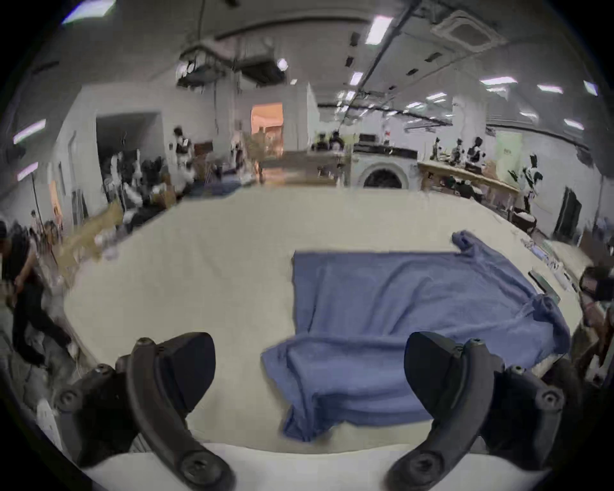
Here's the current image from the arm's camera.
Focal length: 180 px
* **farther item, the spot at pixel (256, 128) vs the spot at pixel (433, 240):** The spot at pixel (256, 128).
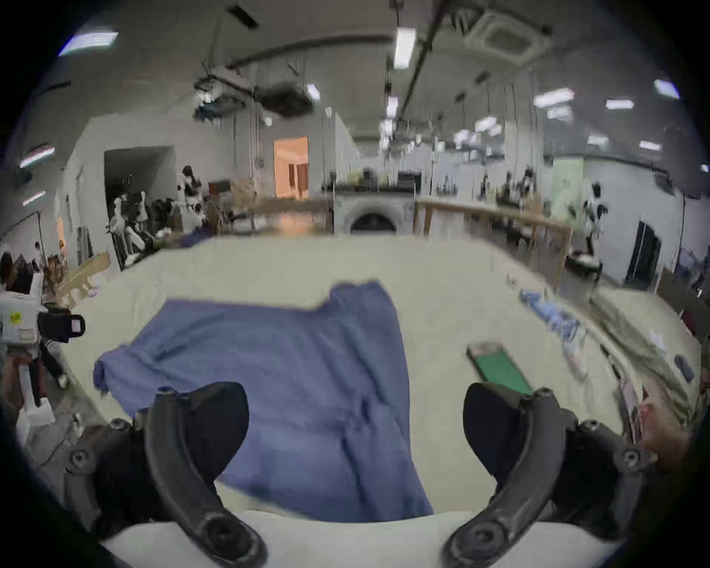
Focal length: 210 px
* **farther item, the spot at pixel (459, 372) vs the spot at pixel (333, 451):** The spot at pixel (459, 372).
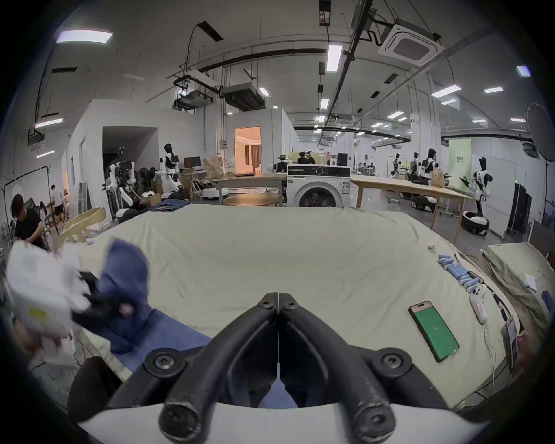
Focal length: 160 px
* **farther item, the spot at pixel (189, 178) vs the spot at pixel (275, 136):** The spot at pixel (275, 136).
